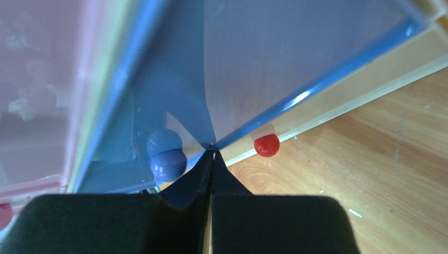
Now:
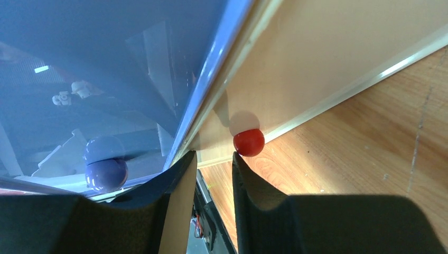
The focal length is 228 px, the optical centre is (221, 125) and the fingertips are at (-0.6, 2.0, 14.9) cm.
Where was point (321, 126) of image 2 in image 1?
[321, 139]
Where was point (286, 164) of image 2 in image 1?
[284, 174]
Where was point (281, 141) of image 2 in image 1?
[280, 155]
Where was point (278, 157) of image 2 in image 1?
[276, 170]
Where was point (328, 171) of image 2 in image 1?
[328, 174]
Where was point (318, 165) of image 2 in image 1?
[319, 171]
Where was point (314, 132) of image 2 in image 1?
[314, 145]
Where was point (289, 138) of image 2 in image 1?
[289, 152]
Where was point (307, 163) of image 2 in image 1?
[307, 171]
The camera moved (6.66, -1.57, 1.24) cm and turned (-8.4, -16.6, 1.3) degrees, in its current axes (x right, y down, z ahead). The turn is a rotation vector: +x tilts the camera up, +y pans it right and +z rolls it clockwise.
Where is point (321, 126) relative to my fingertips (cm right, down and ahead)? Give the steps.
In image 1: (321, 139)
Lens distortion: small
With the camera's turn undone = (321, 139) rotated by (8.4, 16.6, -1.3) degrees = (415, 101)
Parallax in x = 415 − 321 = 94 px
Pixels from centre = 415 − 221 = 194 px
Depth = (focal length × move right − pixels from centre × move ahead) ÷ parallax = (228 × 6.66 − 194 × 1.24) ÷ 94 = (1518.48 − 240.56) ÷ 94 = 1277.92 ÷ 94 = 13.6 cm
Right of the camera = (x − centre x) × depth ÷ focal length = (321 − 221) × 13.6 ÷ 228 = 6.0 cm
Down from the camera = (y − centre y) × depth ÷ focal length = (126 − 125) × 13.6 ÷ 228 = 0.1 cm
Offset = (right, down, depth) − fingertips = (6.0, 0.1, 13.6) − (-0.6, 2.0, 14.9) = (6.6, -1.9, -1.3) cm
Is that point where the fingertips would close? no
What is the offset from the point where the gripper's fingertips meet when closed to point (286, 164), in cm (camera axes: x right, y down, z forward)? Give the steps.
In image 1: (284, 174)
Lens distortion: small
With the camera's turn undone = (284, 174) rotated by (8.4, 16.6, -1.3) degrees = (362, 141)
Parallax in x = 362 − 286 = 76 px
Pixels from centre = 362 − 221 = 141 px
Depth = (focal length × move right − pixels from centre × move ahead) ÷ parallax = (228 × 6.66 − 141 × 1.24) ÷ 76 = (1518.48 − 174.84) ÷ 76 = 1343.64 ÷ 76 = 17.7 cm
Right of the camera = (x − centre x) × depth ÷ focal length = (286 − 221) × 17.7 ÷ 228 = 5.0 cm
Down from the camera = (y − centre y) × depth ÷ focal length = (164 − 125) × 17.7 ÷ 228 = 3.0 cm
Offset = (right, down, depth) − fingertips = (5.0, 3.0, 17.7) − (-0.6, 2.0, 14.9) = (5.6, 1.0, 2.8) cm
Is that point where the fingertips would close? no
